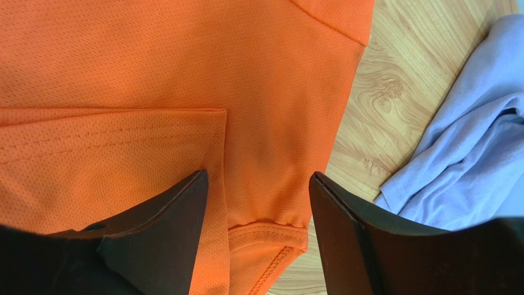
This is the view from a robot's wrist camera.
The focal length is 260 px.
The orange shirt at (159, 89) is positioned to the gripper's left.
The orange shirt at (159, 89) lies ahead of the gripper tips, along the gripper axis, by 2.2cm.
